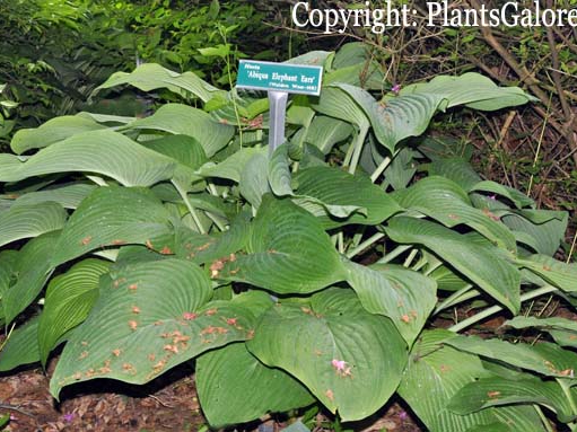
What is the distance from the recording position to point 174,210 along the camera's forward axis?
9.80 ft

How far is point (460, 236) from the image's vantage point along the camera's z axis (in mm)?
2714

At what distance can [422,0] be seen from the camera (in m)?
3.30

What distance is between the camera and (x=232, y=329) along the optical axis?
7.54 feet

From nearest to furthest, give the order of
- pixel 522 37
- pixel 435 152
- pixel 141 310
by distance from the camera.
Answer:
pixel 141 310 < pixel 522 37 < pixel 435 152

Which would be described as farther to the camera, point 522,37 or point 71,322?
point 522,37

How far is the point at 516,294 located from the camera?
2454mm

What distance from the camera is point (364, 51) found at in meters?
3.44

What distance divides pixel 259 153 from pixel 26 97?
4.80ft

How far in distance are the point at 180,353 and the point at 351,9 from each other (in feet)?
5.05

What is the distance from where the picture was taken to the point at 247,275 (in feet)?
7.72

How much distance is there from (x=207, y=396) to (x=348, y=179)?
0.80 meters

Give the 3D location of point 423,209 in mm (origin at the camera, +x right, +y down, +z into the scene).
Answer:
(411, -21, 2647)

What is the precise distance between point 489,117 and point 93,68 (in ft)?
5.81

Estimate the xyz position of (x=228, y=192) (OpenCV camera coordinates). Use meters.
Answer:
(-0.21, -0.09, 3.12)

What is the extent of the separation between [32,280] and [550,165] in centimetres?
193

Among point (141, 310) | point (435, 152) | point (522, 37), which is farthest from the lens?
point (435, 152)

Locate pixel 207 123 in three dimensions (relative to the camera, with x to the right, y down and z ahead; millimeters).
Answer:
(-281, -320, 3009)

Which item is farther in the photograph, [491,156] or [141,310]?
[491,156]

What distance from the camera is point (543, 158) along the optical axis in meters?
3.38

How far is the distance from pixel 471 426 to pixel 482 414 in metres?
0.06

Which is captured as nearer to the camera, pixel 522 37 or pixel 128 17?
pixel 522 37

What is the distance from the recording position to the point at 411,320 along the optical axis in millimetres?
2310
